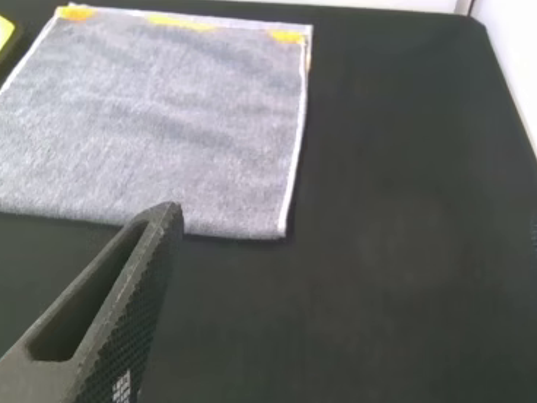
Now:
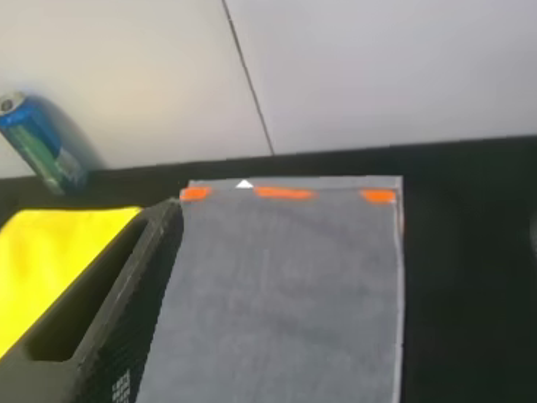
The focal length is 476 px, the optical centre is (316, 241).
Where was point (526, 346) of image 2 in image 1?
[426, 164]
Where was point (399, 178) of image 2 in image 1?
[308, 27]
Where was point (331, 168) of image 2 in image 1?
[238, 12]
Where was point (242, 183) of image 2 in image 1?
[134, 11]
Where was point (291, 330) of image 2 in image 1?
[174, 135]
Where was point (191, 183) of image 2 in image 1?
[71, 5]
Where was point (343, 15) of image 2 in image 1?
out of view
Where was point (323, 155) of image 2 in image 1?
[229, 2]
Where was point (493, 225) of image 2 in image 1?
[401, 73]
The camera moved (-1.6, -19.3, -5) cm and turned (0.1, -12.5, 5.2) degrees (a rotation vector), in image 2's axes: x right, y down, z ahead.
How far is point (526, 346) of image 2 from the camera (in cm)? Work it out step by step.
Same point in image 1: (426, 164)
Lens distortion: small
With the camera's turn undone = (426, 164) rotated by (-0.1, 12.5, -5.2) degrees = (535, 144)
Disparity in y = 144 − 346 = -202 px
Pixels from centre = 144 − 241 = -97 px
Depth = (focal length × move down − pixels from centre × move ahead) / disparity = (476 × (-19.3) − (-97) × (-5)) / (-202) = (-9186.8 − 485) / (-202) = -9671.8 / (-202) = 47.9 cm
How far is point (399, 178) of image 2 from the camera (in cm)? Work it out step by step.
Same point in image 1: (308, 27)
Lens distortion: small
With the camera's turn undone = (308, 27) rotated by (-0.1, 12.5, -5.2) degrees = (393, 21)
Disparity in y = 21 − 178 = -157 px
Pixels from centre = 21 − 241 = -220 px
Depth = (focal length × move down − pixels from centre × move ahead) / disparity = (476 × (-19.3) − (-220) × (-5)) / (-157) = (-9186.8 − 1100) / (-157) = -10286.8 / (-157) = 65.5 cm
